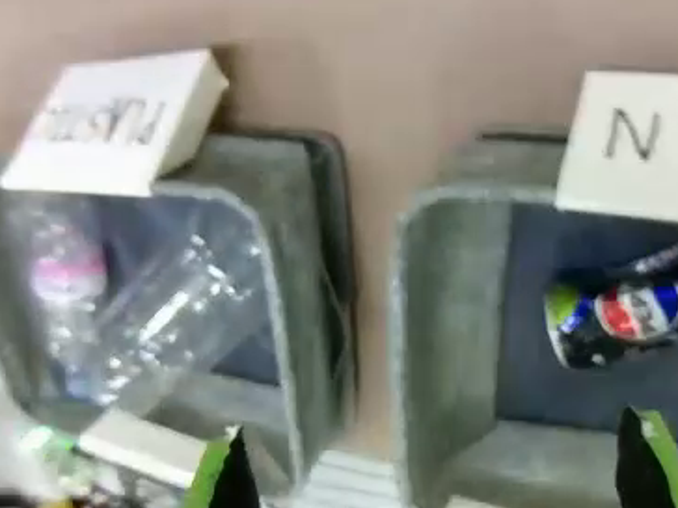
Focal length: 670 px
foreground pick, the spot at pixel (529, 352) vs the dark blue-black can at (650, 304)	the dark blue-black can at (650, 304)
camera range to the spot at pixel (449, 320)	15.3 inches
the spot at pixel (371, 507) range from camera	28.6 inches
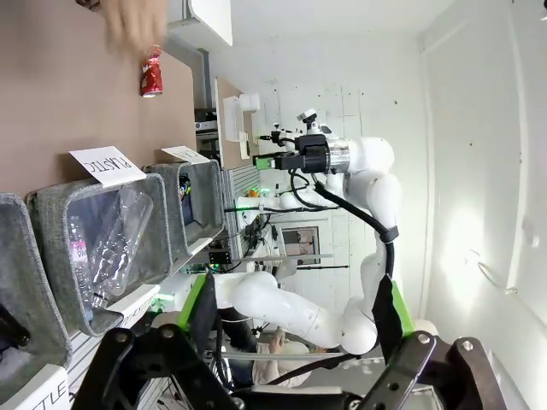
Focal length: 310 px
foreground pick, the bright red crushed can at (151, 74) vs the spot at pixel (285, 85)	the bright red crushed can at (151, 74)
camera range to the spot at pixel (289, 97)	135.5 inches
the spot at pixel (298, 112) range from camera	136.2 inches
